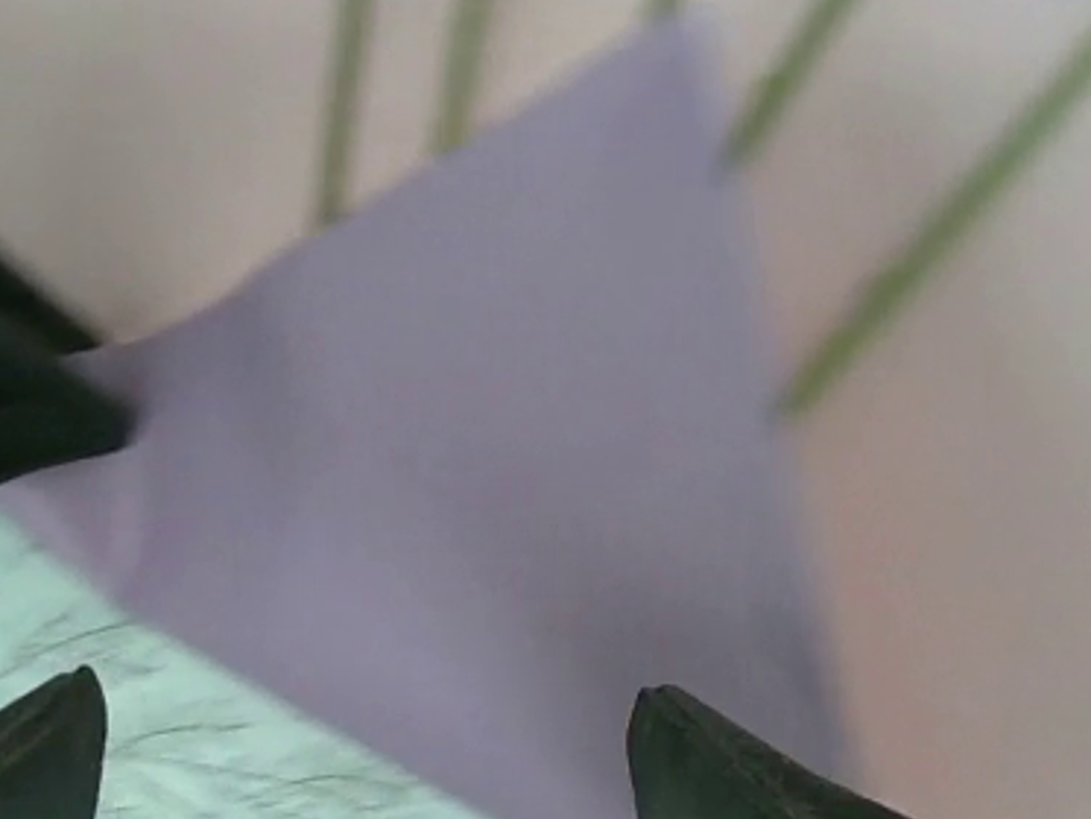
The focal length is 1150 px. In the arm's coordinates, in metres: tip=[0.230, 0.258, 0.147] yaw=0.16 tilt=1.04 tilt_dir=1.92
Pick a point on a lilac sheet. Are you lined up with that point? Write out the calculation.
Lilac sheet: pixel (451, 484)
Where the gripper would land, going straight down: (545, 715)
Gap right in the picture ≈ -0.023 m
Gap up in the picture ≈ 0.057 m
Picture right, in the arm's axes = (cos(yaw), sin(yaw)) = (cos(0.16), sin(0.16)) = (0.987, 0.159)
Picture up, in the arm's axes = (-sin(yaw), cos(yaw)) = (-0.159, 0.987)
Move = gap right × picture right + gap up × picture up = -0.023 × (0.987, 0.159) + 0.057 × (-0.159, 0.987) = (-0.032, 0.053) m
Goal = tip + move = (0.230, 0.258) + (-0.032, 0.053) = (0.198, 0.311) m
Distance to move = √((-0.032)² + 0.053²) = 0.062 m
Lined up (within 0.02 m)? 0.062 ≥ 0.02, so no
